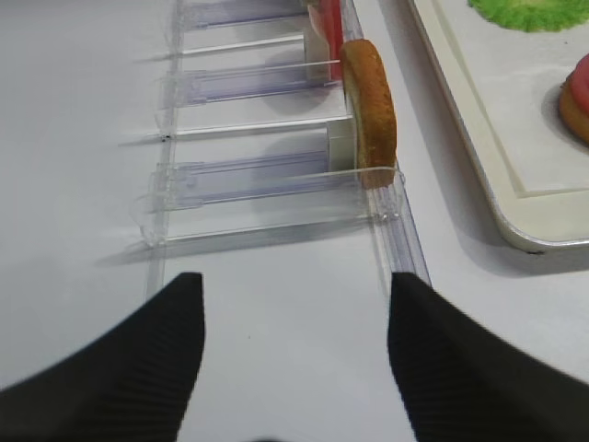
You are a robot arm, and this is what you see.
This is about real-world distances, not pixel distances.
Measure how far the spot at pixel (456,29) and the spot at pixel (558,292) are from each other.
10.4 in
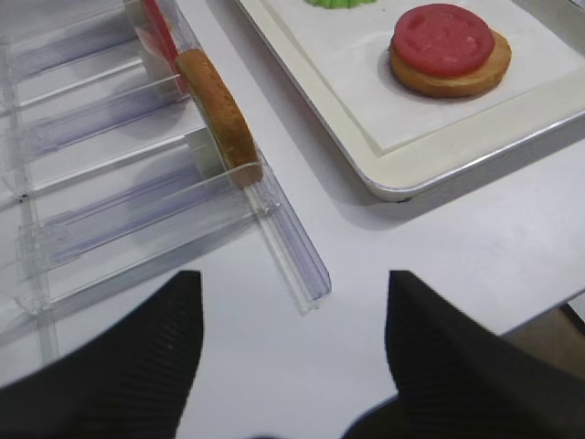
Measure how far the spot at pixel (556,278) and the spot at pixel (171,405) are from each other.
10.6 in
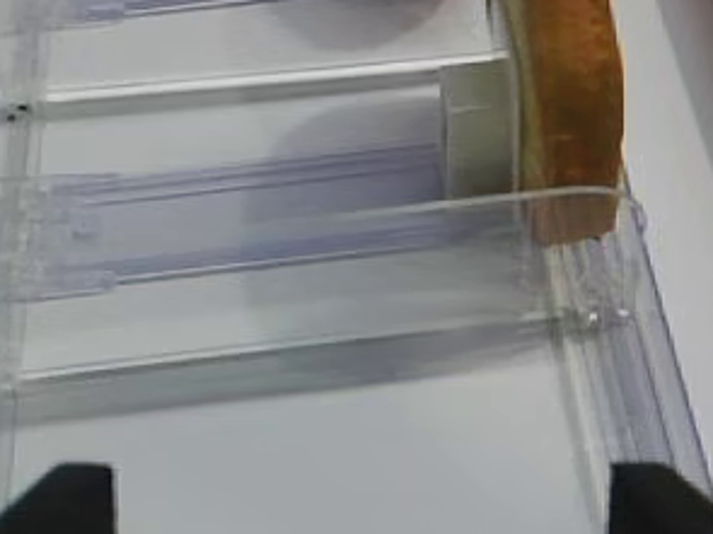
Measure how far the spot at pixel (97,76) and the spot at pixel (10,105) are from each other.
1.2 in
